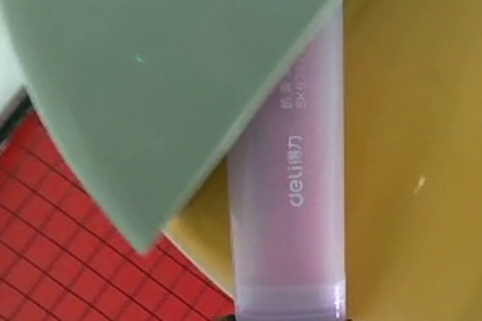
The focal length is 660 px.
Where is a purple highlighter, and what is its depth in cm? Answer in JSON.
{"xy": [288, 162], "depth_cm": 12.4}
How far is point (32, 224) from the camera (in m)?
0.339
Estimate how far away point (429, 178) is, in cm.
14.9
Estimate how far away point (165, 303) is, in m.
0.353
